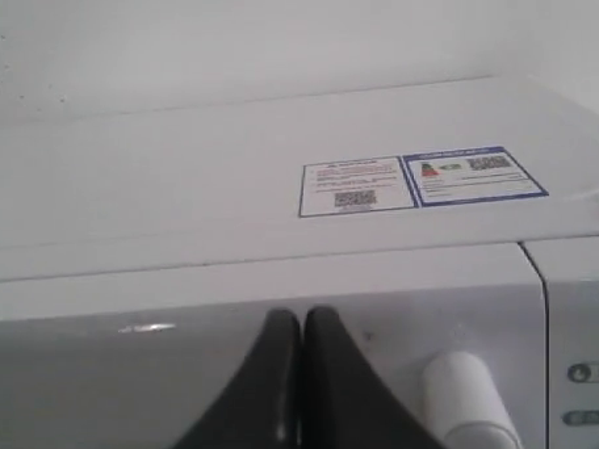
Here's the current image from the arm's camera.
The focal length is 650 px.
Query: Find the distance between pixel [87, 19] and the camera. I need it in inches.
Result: About 17.9 inches from the camera.
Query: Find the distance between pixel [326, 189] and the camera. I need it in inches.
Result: About 10.8 inches from the camera.
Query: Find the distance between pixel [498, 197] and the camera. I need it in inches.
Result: About 9.5 inches from the camera.
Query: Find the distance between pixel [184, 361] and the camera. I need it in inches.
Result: About 7.8 inches from the camera.
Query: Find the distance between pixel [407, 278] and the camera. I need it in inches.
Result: About 7.7 inches from the camera.
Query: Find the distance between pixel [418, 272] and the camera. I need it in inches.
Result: About 7.8 inches from the camera.
